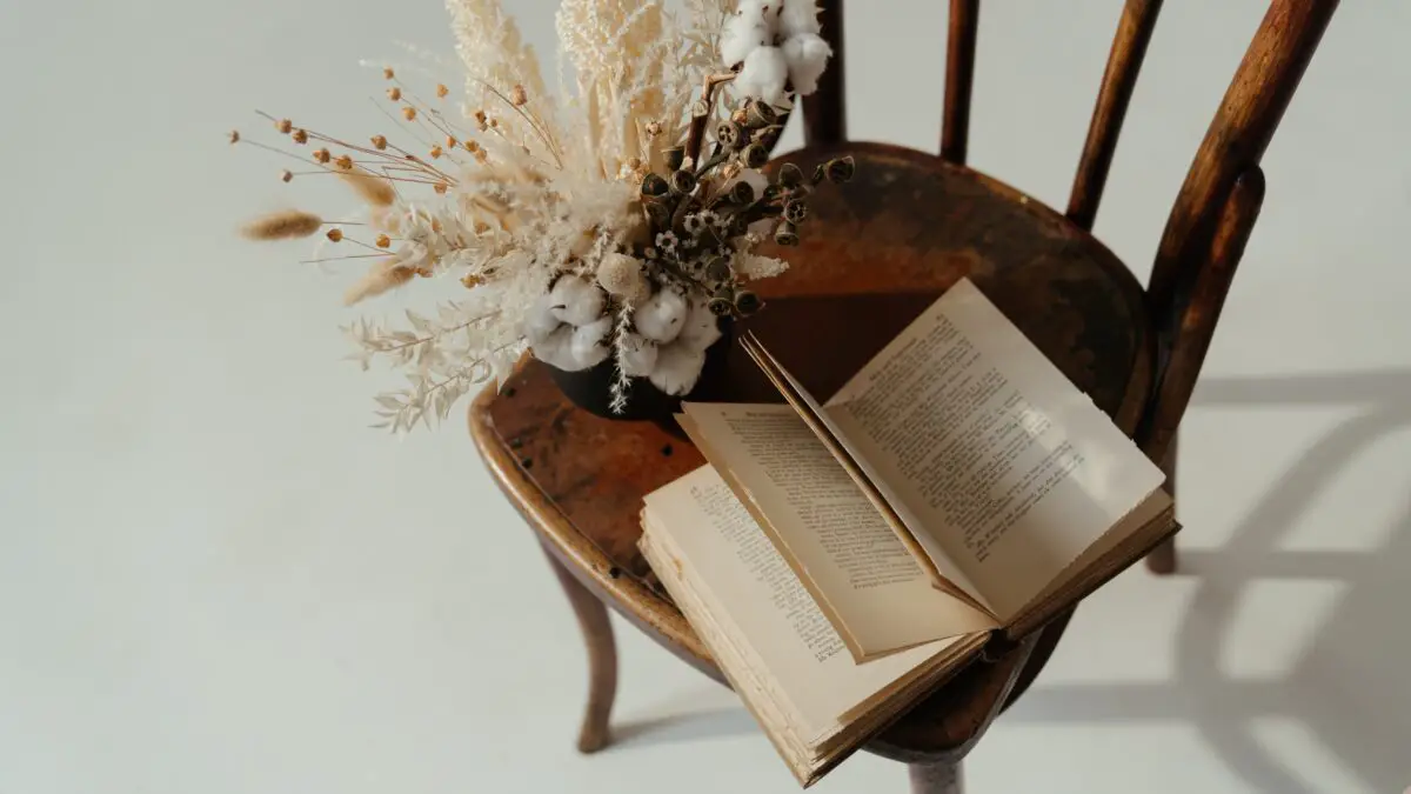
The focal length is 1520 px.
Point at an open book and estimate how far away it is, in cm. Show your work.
Pixel: (895, 521)
Edge pixels: (691, 624), (1107, 420)
Span in pixels = sqrt((1107 - 691)^2 + (624 - 420)^2) = 463 px
Actual span: about 22.6 cm
Depth = focal length * actual span / span in pixels = 1520 * 22.6 / 463 = 74.2 cm
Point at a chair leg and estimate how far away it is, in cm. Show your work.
Pixel: (595, 658)
Edge pixels: (546, 549), (604, 746)
Span in pixels = sqrt((604 - 546)^2 + (746 - 549)^2) = 205 px
Actual span: about 14.2 cm
Depth = focal length * actual span / span in pixels = 1520 * 14.2 / 205 = 105.3 cm
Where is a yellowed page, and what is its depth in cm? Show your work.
Pixel: (992, 447)
Edge pixels: (894, 342), (1085, 548)
Span in pixels = sqrt((1085 - 894)^2 + (548 - 342)^2) = 281 px
Actual span: about 14.4 cm
Depth = focal length * actual span / span in pixels = 1520 * 14.4 / 281 = 77.9 cm
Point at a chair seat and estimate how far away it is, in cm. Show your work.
Pixel: (820, 346)
Edge pixels: (543, 539), (1096, 245)
Span in pixels = sqrt((1096 - 543)^2 + (539 - 245)^2) = 626 px
Actual span: about 36.1 cm
Depth = focal length * actual span / span in pixels = 1520 * 36.1 / 626 = 87.7 cm
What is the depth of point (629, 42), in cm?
73.5
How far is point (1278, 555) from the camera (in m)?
1.152
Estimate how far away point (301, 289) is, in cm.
149.9
